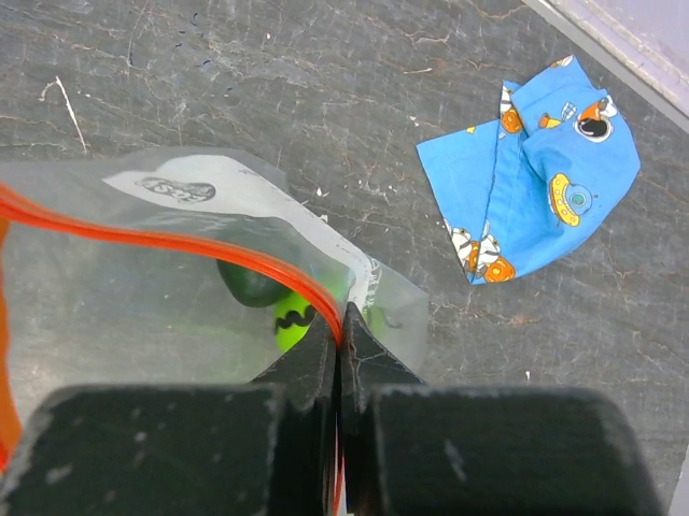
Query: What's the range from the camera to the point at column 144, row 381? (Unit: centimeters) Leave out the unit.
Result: 34.4
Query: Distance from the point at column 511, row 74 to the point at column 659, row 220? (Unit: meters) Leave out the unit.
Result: 0.253
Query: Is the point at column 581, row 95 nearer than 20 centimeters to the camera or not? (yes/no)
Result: No.
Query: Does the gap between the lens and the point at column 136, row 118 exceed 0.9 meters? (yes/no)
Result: No.
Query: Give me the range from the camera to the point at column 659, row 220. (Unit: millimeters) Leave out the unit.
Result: 502
